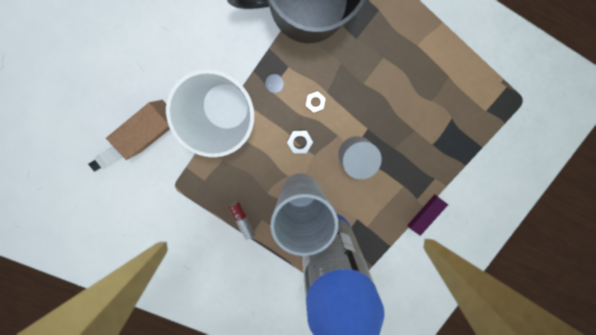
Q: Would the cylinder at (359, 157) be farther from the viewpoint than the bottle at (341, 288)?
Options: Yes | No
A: Yes
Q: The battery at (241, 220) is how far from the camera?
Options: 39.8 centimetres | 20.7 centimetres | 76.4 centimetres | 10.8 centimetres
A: 39.8 centimetres
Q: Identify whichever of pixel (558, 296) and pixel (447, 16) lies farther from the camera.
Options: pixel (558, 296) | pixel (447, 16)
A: pixel (558, 296)
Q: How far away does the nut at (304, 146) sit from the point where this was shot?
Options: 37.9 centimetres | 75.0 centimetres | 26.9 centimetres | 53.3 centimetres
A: 37.9 centimetres
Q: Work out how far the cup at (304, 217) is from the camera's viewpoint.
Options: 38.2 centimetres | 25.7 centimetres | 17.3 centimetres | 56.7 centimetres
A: 38.2 centimetres
